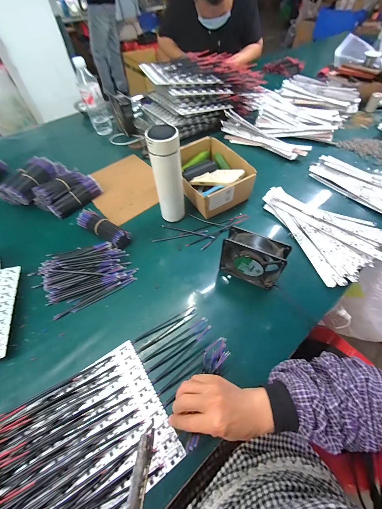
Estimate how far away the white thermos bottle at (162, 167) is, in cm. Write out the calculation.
Endpoints: (159, 125), (179, 220)
Actual size ≈ 23.1 cm
Size in the image = √((179 - 159)² + (220 - 125)²) = 97 px
Focal length ≈ 210 px
Depth = focal length × actual size / size in the image = 210 × 23.1 / 97 = 50.0 cm
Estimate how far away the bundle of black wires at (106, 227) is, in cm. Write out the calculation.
Endpoints: (78, 213), (129, 244)
Actual size ≈ 15.3 cm
Size in the image = √((129 - 78)² + (244 - 213)²) = 60 px
Depth = focal length × actual size / size in the image = 210 × 15.3 / 60 = 53.5 cm
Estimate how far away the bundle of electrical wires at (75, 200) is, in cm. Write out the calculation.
Endpoints: (54, 215), (97, 182)
Actual size ≈ 15.5 cm
Size in the image = √((97 - 54)² + (215 - 182)²) = 54 px
Depth = focal length × actual size / size in the image = 210 × 15.5 / 54 = 60.3 cm
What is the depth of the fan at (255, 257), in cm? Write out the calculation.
Endpoints: (222, 243), (286, 265)
Actual size ≈ 14.1 cm
Size in the image = √((286 - 222)² + (265 - 243)²) = 68 px
Depth = focal length × actual size / size in the image = 210 × 14.1 / 68 = 43.5 cm
